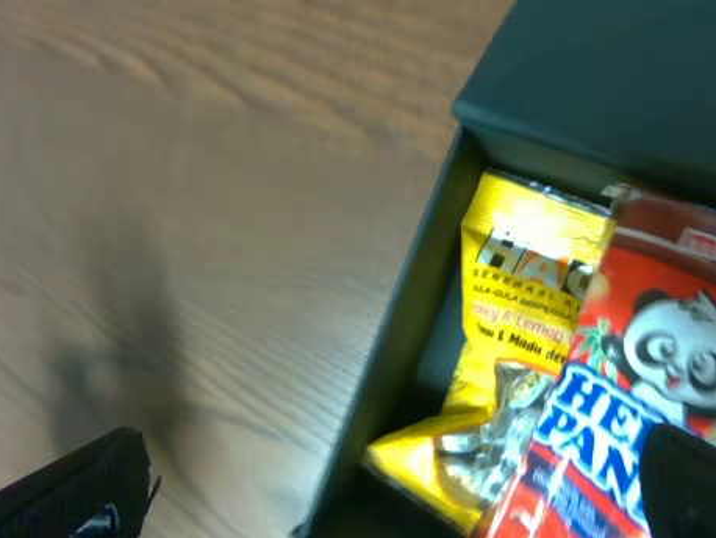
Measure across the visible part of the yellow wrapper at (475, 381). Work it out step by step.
Physical span ≈ 14.3 cm
Endpoints: (426, 502), (552, 195)
Apparent span = √((552 - 426)² + (502 - 195)²) = 332 px
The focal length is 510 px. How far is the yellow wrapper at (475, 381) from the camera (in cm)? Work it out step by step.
Depth = focal length × physical span / apparent span = 510 × 14.3 / 332 = 22.0 cm
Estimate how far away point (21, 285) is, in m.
0.391
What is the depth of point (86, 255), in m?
0.363
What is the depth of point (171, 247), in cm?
33.3
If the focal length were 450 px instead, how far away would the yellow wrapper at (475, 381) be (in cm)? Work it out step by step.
Depth = focal length × physical span / apparent span = 450 × 14.3 / 332 = 19.4 cm
